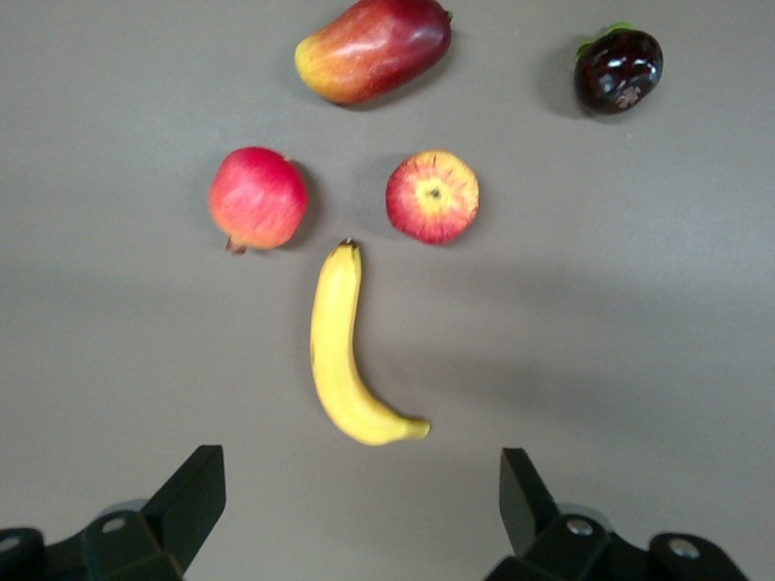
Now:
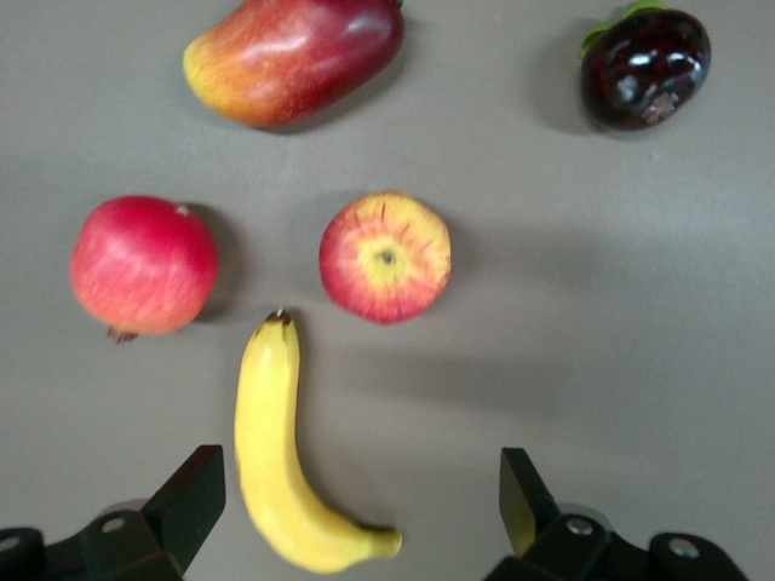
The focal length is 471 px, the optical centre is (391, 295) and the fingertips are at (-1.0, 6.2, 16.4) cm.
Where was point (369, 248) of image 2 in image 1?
[423, 186]
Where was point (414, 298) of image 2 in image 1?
[453, 223]
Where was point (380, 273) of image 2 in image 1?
[430, 204]
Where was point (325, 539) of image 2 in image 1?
[372, 418]
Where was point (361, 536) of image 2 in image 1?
[398, 421]
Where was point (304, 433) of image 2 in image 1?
[359, 335]
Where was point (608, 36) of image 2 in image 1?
[593, 47]
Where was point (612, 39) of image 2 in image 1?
[596, 48]
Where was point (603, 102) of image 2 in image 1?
[589, 92]
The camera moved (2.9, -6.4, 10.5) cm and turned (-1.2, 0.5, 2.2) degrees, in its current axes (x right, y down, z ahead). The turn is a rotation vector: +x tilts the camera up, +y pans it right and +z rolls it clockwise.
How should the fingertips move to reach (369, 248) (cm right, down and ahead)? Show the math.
In image 1: (423, 186)
Lens distortion: small
With the camera's turn undone = (423, 186) rotated by (1.2, -0.5, -2.2) degrees = (415, 175)
Shift in y = 175 - 248 = -73 px
Pixels from centre = 175 - 295 = -120 px
Depth = (focal length * move down - pixels from centre * move ahead) / shift = (471 * (-6.4) - (-120) * 10.5) / (-73) = (-3014.4 - (-1260)) / (-73) = -1754.4 / (-73) = 24.0 cm
Right of the camera = (x - centre x) * depth / focal length = (369 - 391) * 24.0 / 471 = -1.1 cm
Down from the camera = (y - centre y) * depth / focal length = (248 - 295) * 24.0 / 471 = -2.4 cm
From the fingertips = (right, down, depth) - fingertips = (-1.1, -2.4, 24.0) - (-1.0, 6.2, 16.4) = (-0.1, -8.6, 7.6) cm
Between the fingers? no
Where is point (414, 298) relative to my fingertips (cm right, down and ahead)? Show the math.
In image 1: (453, 223)
Lens distortion: small
With the camera's turn undone = (453, 223) rotated by (1.2, -0.5, -2.2) degrees = (446, 211)
Shift in y = 211 - 298 = -87 px
Pixels from centre = 211 - 295 = -84 px
Depth = (focal length * move down - pixels from centre * move ahead) / shift = (471 * (-6.4) - (-84) * 10.5) / (-87) = (-3014.4 - (-882)) / (-87) = -2132.4 / (-87) = 24.5 cm
Right of the camera = (x - centre x) * depth / focal length = (414 - 391) * 24.5 / 471 = 1.2 cm
Down from the camera = (y - centre y) * depth / focal length = (298 - 295) * 24.5 / 471 = 0.2 cm
From the fingertips = (right, down, depth) - fingertips = (1.2, 0.2, 24.5) - (-1.0, 6.2, 16.4) = (2.2, -6.0, 8.1) cm
Between the fingers? no
